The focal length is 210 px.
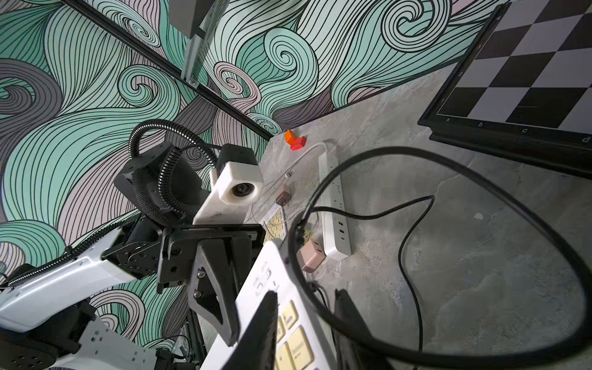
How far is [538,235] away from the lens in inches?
7.81

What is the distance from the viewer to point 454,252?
0.797 ft

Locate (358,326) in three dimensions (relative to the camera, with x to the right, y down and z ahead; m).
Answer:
(0.020, 0.046, 0.071)

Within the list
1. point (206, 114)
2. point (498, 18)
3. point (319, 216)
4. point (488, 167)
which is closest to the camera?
point (488, 167)

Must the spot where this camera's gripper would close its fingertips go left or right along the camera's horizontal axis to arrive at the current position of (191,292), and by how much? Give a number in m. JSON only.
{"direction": "left", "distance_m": 0.111}

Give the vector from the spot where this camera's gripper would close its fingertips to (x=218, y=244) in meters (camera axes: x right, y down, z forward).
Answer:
(-0.082, 0.005, 0.108)

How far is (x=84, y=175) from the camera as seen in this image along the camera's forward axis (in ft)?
2.187

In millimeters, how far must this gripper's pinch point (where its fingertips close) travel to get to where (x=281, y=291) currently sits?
26

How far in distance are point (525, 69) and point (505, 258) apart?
7.55 inches

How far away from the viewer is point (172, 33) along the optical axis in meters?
0.632

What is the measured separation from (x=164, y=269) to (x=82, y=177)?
2.433 ft

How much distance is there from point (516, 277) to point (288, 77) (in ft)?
1.979

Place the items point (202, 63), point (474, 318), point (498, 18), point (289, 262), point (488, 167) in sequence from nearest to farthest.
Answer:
point (289, 262)
point (474, 318)
point (488, 167)
point (498, 18)
point (202, 63)

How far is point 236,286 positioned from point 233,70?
2.208ft

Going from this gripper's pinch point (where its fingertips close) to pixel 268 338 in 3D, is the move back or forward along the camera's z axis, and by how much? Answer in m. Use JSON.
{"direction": "back", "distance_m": 0.022}

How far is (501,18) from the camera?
0.273 meters

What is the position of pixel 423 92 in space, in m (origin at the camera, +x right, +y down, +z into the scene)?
(0.220, -0.153, 0.376)

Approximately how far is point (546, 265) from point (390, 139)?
0.830ft

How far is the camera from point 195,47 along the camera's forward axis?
59.3 cm

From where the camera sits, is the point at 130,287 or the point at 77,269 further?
the point at 130,287

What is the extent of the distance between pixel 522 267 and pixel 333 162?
0.319 metres

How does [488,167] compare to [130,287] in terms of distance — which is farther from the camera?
[130,287]

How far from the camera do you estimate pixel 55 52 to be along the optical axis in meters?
0.634

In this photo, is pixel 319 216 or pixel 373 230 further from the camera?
pixel 319 216

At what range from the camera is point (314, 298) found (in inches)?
3.82

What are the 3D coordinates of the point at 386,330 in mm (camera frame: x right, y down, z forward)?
(107, 174, 263)

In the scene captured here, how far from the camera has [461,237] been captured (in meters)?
0.243
